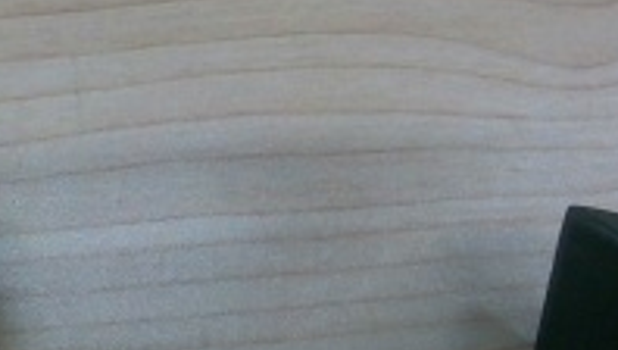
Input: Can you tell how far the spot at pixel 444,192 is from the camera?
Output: Depth: 11.6 centimeters.
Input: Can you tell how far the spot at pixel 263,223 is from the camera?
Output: Depth: 10.8 centimeters.
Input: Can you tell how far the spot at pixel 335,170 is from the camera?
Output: Depth: 11.5 centimeters.
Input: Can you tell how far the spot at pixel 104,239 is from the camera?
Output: Depth: 10.2 centimeters.
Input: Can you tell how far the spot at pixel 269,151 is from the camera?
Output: Depth: 11.5 centimeters.
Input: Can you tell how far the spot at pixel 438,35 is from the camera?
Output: Depth: 13.3 centimeters.
